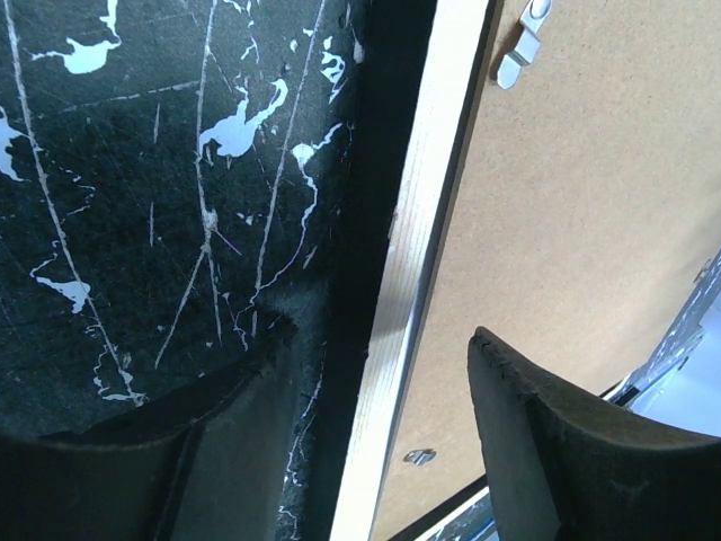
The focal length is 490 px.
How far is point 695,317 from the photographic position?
0.604m

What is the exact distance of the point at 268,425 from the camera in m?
0.111

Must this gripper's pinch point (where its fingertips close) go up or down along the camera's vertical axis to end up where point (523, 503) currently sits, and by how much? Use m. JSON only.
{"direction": "down", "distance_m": 0.023}

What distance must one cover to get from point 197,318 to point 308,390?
5.9 cm

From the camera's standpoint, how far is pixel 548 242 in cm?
19.4

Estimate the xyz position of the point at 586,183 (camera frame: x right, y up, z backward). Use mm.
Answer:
(89, 34, -187)

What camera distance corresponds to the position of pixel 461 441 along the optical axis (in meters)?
0.266

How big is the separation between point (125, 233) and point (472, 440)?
9.19 inches

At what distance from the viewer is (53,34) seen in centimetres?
7.8

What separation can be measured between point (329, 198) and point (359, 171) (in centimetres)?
1.1

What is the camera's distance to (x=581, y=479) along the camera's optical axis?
60 mm

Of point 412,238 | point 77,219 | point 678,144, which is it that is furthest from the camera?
point 678,144

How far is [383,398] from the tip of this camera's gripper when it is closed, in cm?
3.6

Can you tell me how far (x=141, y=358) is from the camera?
0.402 ft

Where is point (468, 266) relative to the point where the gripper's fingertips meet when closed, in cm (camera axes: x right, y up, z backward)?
(3.1, 2.1, -1.9)

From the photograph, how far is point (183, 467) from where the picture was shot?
0.220 feet

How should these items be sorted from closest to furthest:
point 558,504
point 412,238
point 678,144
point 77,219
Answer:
point 558,504
point 77,219
point 412,238
point 678,144

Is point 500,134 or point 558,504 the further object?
point 500,134

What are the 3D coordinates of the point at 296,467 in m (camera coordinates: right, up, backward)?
(-0.025, -0.078, -0.194)

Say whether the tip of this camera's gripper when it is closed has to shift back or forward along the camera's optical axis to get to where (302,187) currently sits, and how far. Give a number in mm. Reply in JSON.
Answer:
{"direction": "back", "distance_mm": 27}

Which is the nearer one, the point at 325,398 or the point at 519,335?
the point at 325,398

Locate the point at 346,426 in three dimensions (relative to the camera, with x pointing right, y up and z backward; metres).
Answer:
(-0.005, -0.055, -0.172)

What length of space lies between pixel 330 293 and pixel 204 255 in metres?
0.045

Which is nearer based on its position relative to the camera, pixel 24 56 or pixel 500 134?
pixel 24 56

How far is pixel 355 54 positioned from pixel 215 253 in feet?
0.184

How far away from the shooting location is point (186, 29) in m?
0.088

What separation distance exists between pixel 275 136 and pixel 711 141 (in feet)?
0.841
